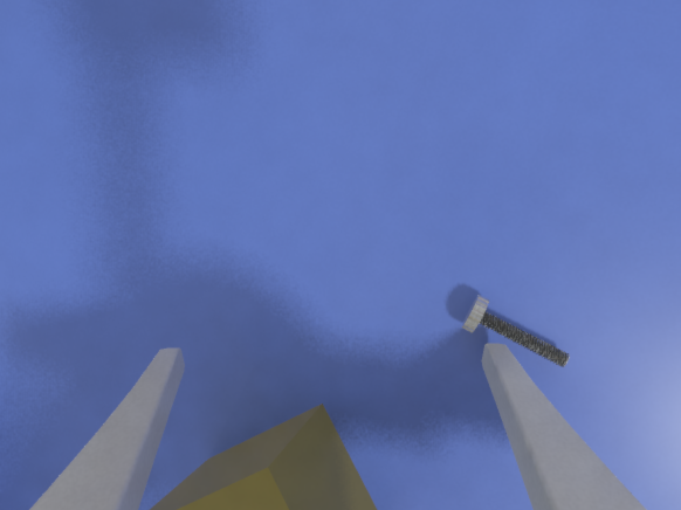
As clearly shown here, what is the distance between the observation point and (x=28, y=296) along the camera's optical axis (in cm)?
16.9

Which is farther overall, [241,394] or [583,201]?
[241,394]

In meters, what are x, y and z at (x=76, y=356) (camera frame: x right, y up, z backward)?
(-0.086, -0.033, -0.165)

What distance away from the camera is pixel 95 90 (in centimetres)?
16.0

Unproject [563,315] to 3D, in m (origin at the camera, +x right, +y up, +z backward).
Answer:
(0.057, -0.015, -0.129)

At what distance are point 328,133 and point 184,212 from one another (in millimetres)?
50

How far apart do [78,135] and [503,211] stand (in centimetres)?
13.3

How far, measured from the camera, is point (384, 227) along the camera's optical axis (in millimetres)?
140

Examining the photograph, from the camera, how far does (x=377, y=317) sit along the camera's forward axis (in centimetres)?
14.1

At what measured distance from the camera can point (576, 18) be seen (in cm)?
12.6

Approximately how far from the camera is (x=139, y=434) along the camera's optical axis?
102 millimetres

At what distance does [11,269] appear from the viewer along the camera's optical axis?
17.0 centimetres

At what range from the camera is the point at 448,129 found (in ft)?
0.441

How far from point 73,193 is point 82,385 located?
0.062 m

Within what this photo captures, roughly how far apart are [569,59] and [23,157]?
16.8 centimetres

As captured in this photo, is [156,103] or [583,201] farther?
[156,103]

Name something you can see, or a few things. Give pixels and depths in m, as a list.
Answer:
- bolt (511, 332): 0.127 m
